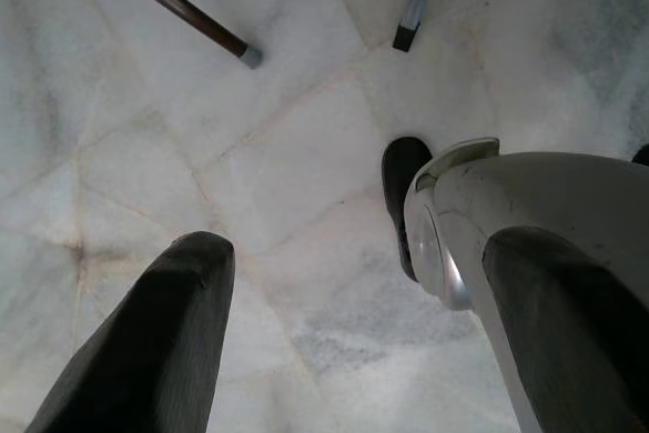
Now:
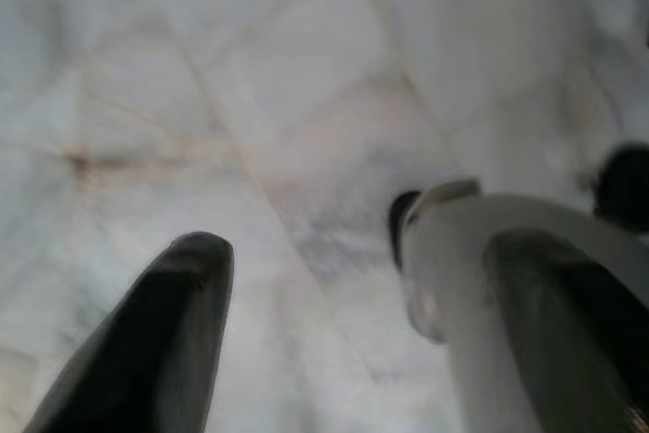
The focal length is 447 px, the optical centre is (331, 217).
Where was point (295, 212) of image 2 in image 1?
[292, 311]
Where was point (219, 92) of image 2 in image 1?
[217, 194]
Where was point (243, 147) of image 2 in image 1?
[241, 247]
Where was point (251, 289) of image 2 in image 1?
[248, 377]
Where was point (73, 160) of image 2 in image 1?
[71, 249]
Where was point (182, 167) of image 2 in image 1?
hidden
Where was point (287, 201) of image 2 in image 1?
[284, 300]
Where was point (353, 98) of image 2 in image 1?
[351, 207]
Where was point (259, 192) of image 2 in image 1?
[256, 290]
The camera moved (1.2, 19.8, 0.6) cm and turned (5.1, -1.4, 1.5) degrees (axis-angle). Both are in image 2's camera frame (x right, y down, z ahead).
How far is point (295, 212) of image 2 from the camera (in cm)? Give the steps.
In image 1: (292, 311)
Lens distortion: small
Without the rotation = (292, 311) rotated by (-5.1, 1.4, -1.5) degrees = (305, 354)
Parallax in y = 354 − 212 = 142 px
Pixels from centre = 354 − 217 = 137 px
Depth = (focal length × move down − pixels from centre × move ahead) ÷ parallax = (447 × 19.8 − 137 × 0.6) ÷ 142 = (8850.6 − 82.2) ÷ 142 = 8768.4 ÷ 142 = 61.7 cm
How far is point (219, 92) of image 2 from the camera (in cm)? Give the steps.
In image 1: (217, 194)
Lens distortion: small
Without the rotation = (217, 194) rotated by (-5.1, 1.4, -1.5) degrees = (229, 237)
Parallax in y = 237 − 92 = 145 px
Pixels from centre = 237 − 217 = 20 px
Depth = (focal length × move down − pixels from centre × move ahead) ÷ parallax = (447 × 19.8 − 20 × 0.6) ÷ 145 = (8850.6 − 12) ÷ 145 = 8838.6 ÷ 145 = 61.0 cm
